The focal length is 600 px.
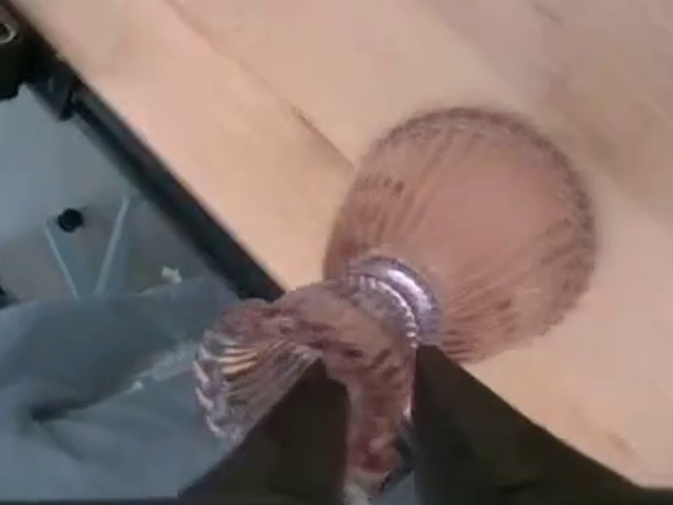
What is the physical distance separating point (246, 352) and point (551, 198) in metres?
0.082

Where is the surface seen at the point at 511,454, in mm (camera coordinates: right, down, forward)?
(19, 23, 66)

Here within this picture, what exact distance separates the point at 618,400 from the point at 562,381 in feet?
0.049

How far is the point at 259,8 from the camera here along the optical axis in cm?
17.9

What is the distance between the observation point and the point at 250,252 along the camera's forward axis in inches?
8.66

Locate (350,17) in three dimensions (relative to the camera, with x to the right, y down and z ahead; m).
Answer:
(0.004, -0.064, 0.165)

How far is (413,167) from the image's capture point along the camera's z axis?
14.0 cm

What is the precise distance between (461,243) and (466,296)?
0.038 ft

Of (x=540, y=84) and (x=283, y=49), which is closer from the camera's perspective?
(x=540, y=84)

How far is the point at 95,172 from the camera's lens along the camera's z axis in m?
1.579

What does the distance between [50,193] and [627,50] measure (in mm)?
1833

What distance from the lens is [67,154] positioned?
1614mm

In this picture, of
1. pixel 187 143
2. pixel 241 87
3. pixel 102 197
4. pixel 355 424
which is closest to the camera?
pixel 355 424

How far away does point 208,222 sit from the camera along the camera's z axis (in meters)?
0.225

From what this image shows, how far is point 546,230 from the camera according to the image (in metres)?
0.139

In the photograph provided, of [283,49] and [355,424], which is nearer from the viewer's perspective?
[355,424]

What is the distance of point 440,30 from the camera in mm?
153

